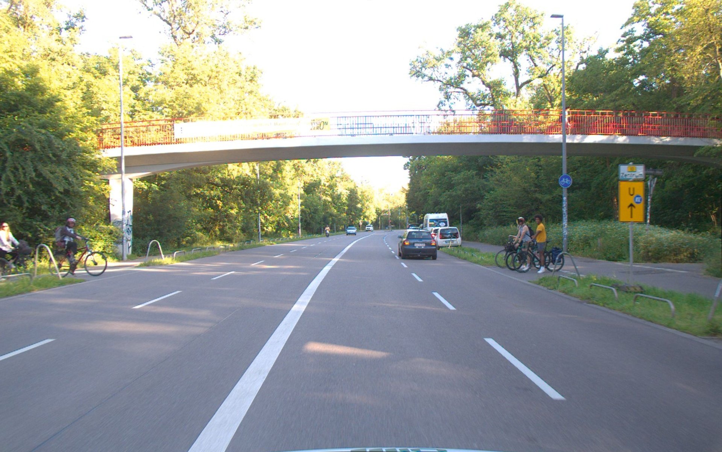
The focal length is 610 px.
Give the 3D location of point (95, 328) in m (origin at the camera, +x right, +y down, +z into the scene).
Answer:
(-4.04, 1.50, 9.03)

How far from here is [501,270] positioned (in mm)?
21469

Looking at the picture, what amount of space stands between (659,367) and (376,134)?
84.5 feet

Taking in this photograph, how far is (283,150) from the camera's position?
105 feet

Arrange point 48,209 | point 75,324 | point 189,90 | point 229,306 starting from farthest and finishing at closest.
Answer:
1. point 189,90
2. point 48,209
3. point 229,306
4. point 75,324

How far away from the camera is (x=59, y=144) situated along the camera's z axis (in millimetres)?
23373

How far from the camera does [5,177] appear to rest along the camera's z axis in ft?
79.4

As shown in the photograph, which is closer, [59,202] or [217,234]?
[59,202]

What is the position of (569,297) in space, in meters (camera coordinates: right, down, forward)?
(4.55, 1.61, 13.64)

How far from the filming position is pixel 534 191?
43.3 meters

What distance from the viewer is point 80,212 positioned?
82.6ft

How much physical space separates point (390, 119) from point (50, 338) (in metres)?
25.1

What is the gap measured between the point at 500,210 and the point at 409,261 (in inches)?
849

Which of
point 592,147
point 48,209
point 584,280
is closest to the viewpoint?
point 584,280

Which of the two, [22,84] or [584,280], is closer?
[584,280]

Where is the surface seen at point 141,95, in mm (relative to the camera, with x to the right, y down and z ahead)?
(-15512, -8288, 41864)

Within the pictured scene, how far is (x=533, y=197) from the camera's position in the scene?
42987 millimetres

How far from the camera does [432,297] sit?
1333 cm

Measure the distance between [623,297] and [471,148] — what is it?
20.7 meters

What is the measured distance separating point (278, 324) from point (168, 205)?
98.2 feet

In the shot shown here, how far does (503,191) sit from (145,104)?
25.4m

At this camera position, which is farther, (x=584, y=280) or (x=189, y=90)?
(x=189, y=90)

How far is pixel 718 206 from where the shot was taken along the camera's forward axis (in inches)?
945
